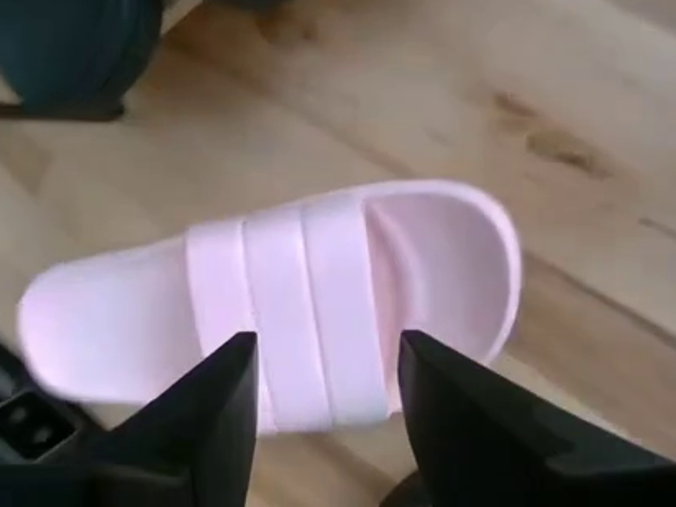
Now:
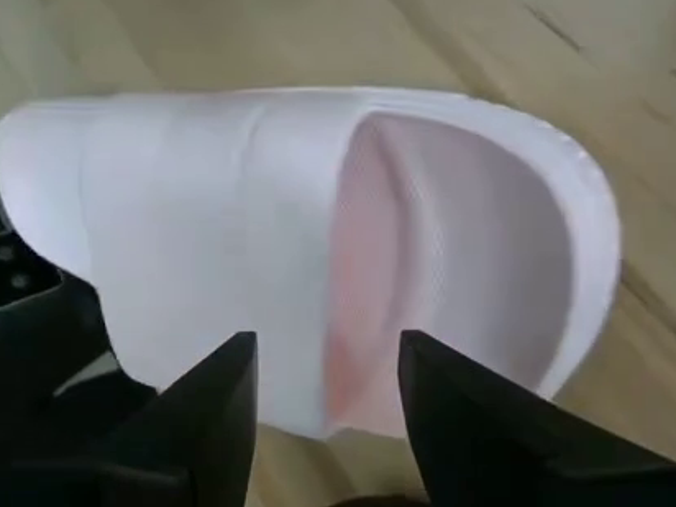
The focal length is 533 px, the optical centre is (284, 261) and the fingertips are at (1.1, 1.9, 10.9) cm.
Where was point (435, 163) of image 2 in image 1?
[410, 222]
